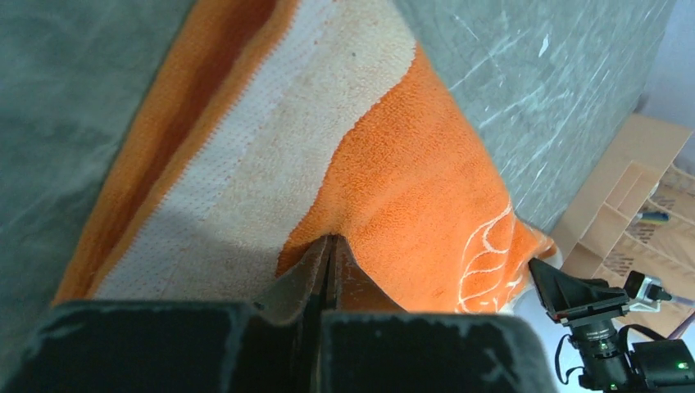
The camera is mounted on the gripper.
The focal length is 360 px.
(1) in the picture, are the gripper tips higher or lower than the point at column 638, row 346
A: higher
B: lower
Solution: A
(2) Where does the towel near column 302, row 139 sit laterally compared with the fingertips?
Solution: 8 mm to the left
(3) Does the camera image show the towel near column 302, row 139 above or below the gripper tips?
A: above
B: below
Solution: A
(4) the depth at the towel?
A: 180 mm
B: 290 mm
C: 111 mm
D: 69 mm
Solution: C
